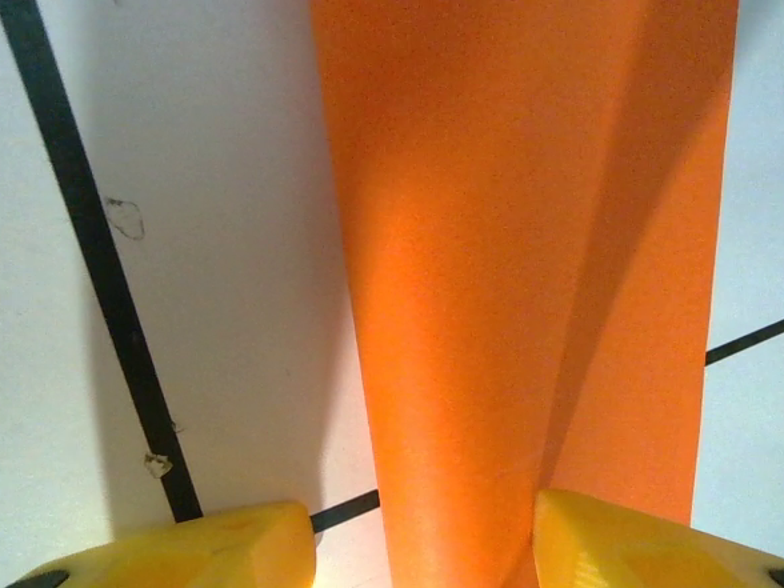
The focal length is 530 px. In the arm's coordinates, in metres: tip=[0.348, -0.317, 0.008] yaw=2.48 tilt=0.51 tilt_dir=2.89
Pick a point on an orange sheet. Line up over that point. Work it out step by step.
Orange sheet: at (530, 146)
Going straight down, the gripper lands at: (412, 513)
Gap right in the image ≈ 0.021 m
Gap up in the image ≈ 0.063 m
Image right, in the arm's axes = (cos(yaw), sin(yaw)) = (cos(2.48), sin(2.48)) = (-0.789, 0.614)
Image up, in the arm's axes = (-sin(yaw), cos(yaw)) = (-0.614, -0.789)
Move = gap right × image right + gap up × image up = 0.021 × (-0.789, 0.614) + 0.063 × (-0.614, -0.789) = (-0.055, -0.037) m
Goal = tip + move = (0.348, -0.317) + (-0.055, -0.037) = (0.293, -0.354) m
Distance to move = √((-0.055)² + (-0.037)²) = 0.066 m
Lined up before moving (within 0.02 m)? 0.066 ≥ 0.02, so no
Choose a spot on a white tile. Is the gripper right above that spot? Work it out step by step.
White tile: at (763, 484)
Going straight down, the gripper lands at: (412, 513)
Gap right in the image ≈ 0.119 m
Gap up in the image ≈ -0.031 m, ignoring height (the point only appears above the landing spot because of the viewpoint)
Image right, in the arm's axes = (cos(yaw), sin(yaw)) = (cos(2.48), sin(2.48)) = (-0.789, 0.614)
Image up, in the arm's axes = (-sin(yaw), cos(yaw)) = (-0.614, -0.789)
Move = gap right × image right + gap up × image up = 0.119 × (-0.789, 0.614) + (-0.031) × (-0.614, -0.789) = (-0.075, 0.098) m
Goal = tip + move = (0.348, -0.317) + (-0.075, 0.098) = (0.273, -0.219) m
Distance to move = √((-0.075)² + 0.098²) = 0.123 m
Lined up (within 0.02 m)? 0.123 ≥ 0.02, so no
